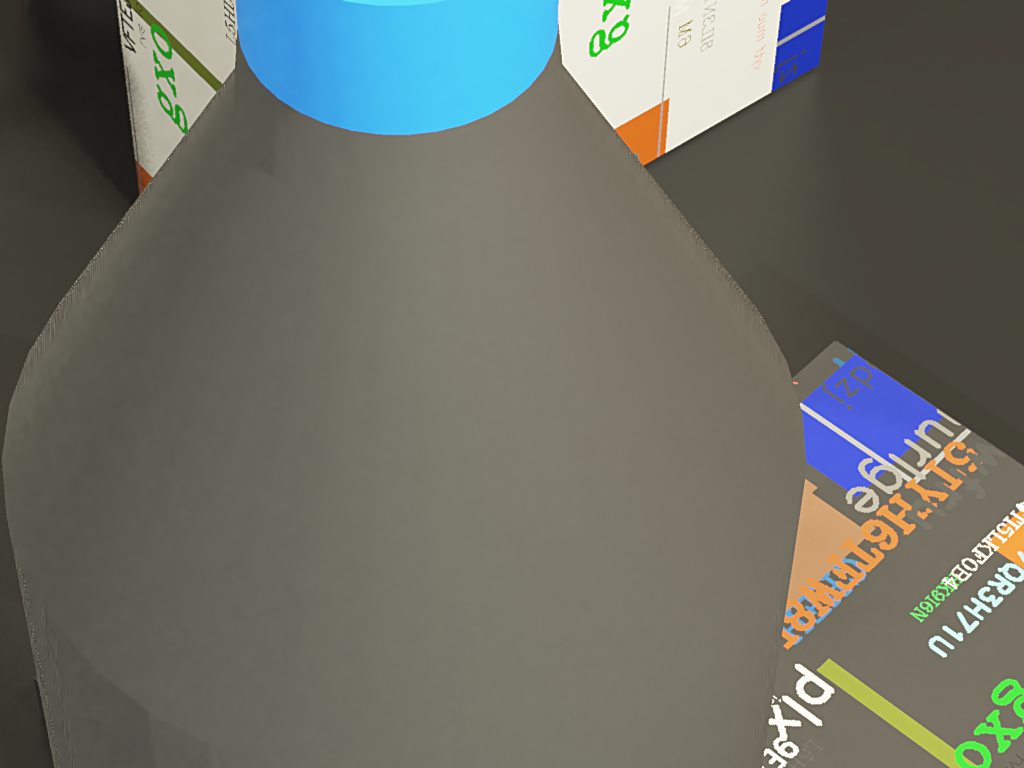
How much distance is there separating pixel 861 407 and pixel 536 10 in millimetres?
335

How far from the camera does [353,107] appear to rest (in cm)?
26.9

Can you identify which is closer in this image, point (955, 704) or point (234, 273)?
point (234, 273)

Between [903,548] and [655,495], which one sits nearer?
[655,495]

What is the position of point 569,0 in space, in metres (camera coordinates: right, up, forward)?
(0.012, 0.079, 0.616)

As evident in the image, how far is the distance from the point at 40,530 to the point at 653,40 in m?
0.353

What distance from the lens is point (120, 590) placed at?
0.304 meters

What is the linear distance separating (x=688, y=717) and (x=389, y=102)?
0.081 m

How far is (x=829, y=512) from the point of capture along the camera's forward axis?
1.896 ft

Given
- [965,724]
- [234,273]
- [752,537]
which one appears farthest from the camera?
[965,724]

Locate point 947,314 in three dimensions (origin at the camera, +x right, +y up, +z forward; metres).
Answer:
(0.094, 0.015, 0.649)

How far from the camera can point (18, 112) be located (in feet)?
2.244

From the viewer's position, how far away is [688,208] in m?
0.668

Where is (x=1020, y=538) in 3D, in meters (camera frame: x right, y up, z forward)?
(0.098, -0.030, 0.575)

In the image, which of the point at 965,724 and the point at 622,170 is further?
the point at 965,724

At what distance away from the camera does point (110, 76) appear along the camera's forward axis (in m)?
0.692

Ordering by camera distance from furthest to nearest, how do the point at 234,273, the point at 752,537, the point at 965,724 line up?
the point at 965,724 → the point at 752,537 → the point at 234,273

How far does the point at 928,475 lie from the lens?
0.584 metres

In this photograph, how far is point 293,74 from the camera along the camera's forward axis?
269 mm

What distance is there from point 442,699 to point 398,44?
0.071 m

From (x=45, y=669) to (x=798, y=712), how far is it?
0.245 meters

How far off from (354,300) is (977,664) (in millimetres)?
299

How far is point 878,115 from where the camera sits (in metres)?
0.688
